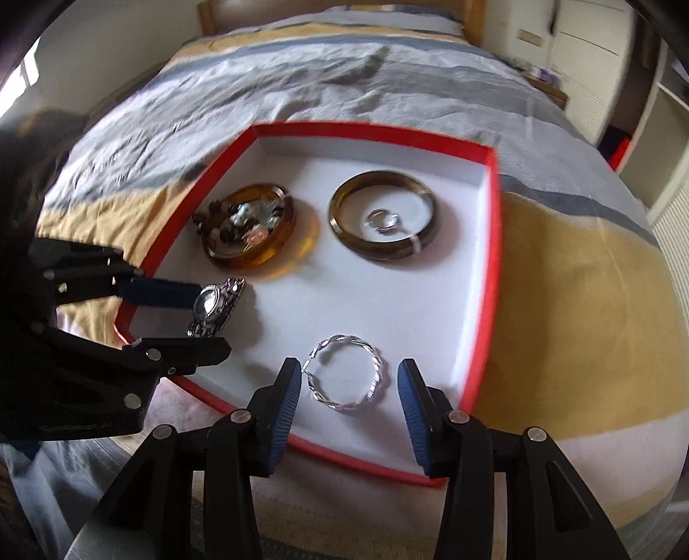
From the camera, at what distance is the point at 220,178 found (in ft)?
0.636

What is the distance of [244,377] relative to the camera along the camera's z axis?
0.136 meters

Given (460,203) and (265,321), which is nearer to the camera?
(265,321)

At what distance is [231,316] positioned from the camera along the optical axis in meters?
0.156

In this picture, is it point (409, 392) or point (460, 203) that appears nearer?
point (409, 392)

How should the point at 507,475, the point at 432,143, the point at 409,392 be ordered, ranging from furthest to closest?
the point at 432,143 > the point at 409,392 > the point at 507,475

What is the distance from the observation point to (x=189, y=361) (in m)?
0.111

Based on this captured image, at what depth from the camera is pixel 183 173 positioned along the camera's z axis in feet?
0.758

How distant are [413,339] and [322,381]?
0.053 m

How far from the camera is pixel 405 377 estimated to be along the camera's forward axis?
102mm

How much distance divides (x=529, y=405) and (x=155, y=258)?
244mm

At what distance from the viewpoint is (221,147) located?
24.8 centimetres

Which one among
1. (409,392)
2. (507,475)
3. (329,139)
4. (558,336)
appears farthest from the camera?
(329,139)

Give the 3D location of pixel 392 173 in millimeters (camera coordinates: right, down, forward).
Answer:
(36, -80, 189)

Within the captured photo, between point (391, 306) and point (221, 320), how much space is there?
0.101 meters

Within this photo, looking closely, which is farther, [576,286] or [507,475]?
[576,286]

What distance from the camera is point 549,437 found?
0.179 feet

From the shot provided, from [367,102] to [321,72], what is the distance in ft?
0.652

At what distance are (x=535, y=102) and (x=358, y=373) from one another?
0.514 metres

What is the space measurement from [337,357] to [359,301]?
3.4cm

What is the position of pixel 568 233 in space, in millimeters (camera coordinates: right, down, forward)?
(173, -39, 154)

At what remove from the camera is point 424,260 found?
16.1cm

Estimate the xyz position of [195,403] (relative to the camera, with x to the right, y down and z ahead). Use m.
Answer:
(-0.078, 0.063, 0.115)
